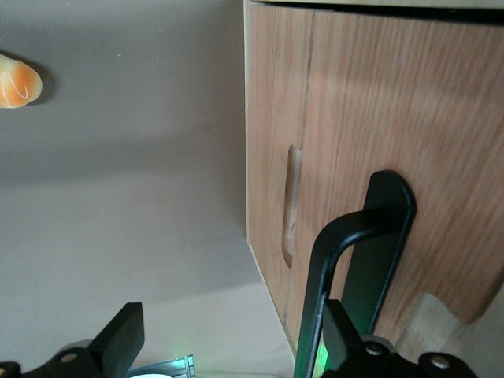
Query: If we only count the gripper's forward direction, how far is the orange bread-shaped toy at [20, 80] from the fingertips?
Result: approx. 13.3 centimeters
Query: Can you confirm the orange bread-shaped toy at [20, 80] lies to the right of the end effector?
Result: no
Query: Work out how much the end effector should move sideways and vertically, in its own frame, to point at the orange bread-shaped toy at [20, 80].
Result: 19.6 centimeters left / 13.3 centimeters up
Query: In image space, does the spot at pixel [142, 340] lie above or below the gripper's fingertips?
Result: below
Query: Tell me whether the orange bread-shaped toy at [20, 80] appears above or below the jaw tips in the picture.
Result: above
